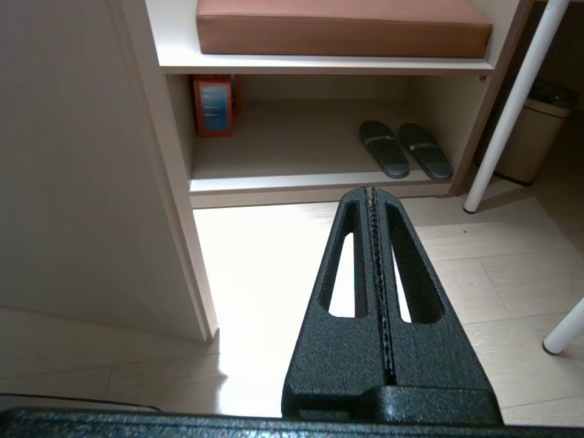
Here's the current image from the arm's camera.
Camera-to-bin at (530,140) range?
Options: 60 centimeters | 232 centimeters | 118 centimeters | 30 centimeters

118 centimeters

Depth of the spot at (494,345) from the viewer?
Options: 62 centimeters | 87 centimeters

87 centimeters

Let me know the depth of the spot at (238,334).
Options: 150 centimeters | 89 centimeters

89 centimeters

Of the spot at (193,136) and the spot at (117,175), which has the smaller depth?
Options: the spot at (193,136) | the spot at (117,175)

the spot at (117,175)

